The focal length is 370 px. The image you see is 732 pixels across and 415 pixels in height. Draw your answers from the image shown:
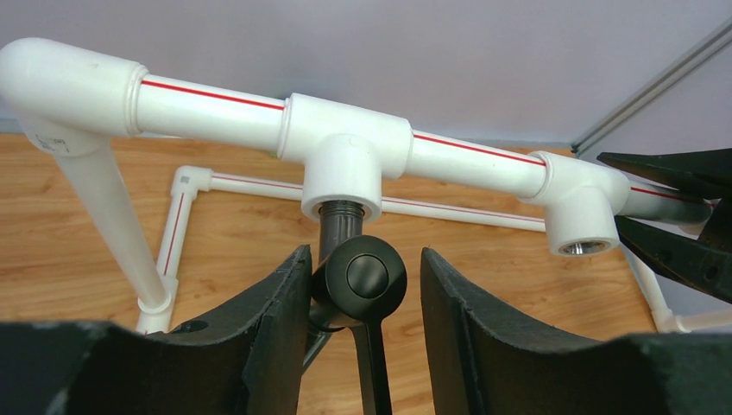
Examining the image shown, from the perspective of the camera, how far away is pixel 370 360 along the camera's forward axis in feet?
0.401

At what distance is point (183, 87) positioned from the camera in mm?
160

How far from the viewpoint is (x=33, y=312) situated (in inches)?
16.56

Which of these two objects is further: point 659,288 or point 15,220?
point 659,288

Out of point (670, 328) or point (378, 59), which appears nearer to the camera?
point (378, 59)

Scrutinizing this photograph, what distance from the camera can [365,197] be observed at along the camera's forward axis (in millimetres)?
166

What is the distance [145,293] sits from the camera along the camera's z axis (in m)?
0.372

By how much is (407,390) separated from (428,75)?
0.491 meters

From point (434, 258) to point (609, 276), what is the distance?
2.590 ft

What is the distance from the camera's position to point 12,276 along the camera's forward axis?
16.92 inches

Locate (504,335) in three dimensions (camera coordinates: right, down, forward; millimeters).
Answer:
(25, 23, 70)

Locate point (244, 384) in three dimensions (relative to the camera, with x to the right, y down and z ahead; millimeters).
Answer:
(-22, 29, 62)

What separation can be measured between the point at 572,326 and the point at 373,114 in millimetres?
652

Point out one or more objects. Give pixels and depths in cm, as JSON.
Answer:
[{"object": "dark faucet", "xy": [367, 275], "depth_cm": 12.2}, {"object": "white tee", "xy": [345, 143], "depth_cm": 17.3}, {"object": "empty tee", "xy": [580, 203], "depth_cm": 21.4}]

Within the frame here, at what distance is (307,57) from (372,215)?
43.9 centimetres

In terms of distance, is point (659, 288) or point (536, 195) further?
point (659, 288)

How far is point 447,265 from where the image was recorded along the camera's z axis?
0.406ft

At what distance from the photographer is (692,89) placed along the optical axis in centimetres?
73.2
